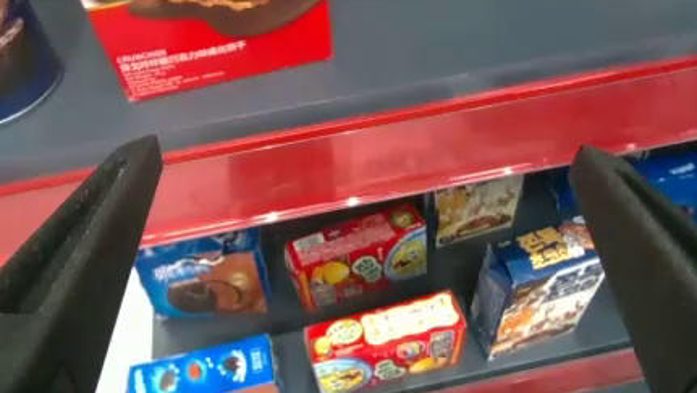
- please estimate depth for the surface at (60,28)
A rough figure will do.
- Somewhere near 28 centimeters.
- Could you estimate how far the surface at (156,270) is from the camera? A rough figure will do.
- Roughly 57 centimeters from the viewpoint.
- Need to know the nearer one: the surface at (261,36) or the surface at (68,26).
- The surface at (261,36) sits closer.
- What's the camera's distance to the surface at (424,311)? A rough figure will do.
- The surface at (424,311) sits about 51 centimeters away.
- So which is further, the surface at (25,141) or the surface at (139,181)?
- The farther one is the surface at (25,141).
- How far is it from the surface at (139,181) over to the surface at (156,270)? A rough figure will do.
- Close to 49 centimeters.
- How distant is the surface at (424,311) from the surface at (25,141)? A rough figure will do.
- My estimate is 38 centimeters.
